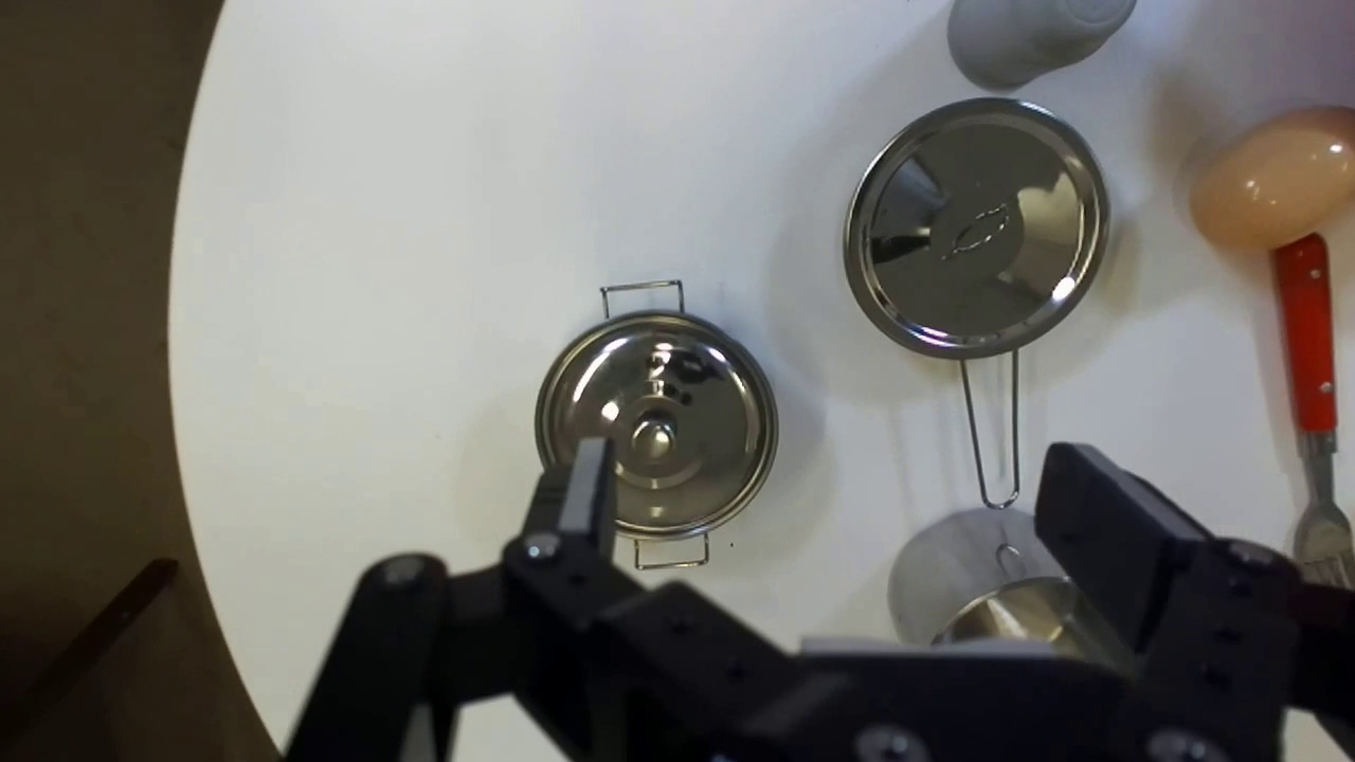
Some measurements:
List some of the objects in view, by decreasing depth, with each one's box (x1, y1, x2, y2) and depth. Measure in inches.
shiny metal cup: [888, 508, 1133, 671], 12.4 in
silver pot with lid: [536, 280, 778, 569], 12.1 in
brown egg: [1190, 107, 1355, 250], 10.9 in

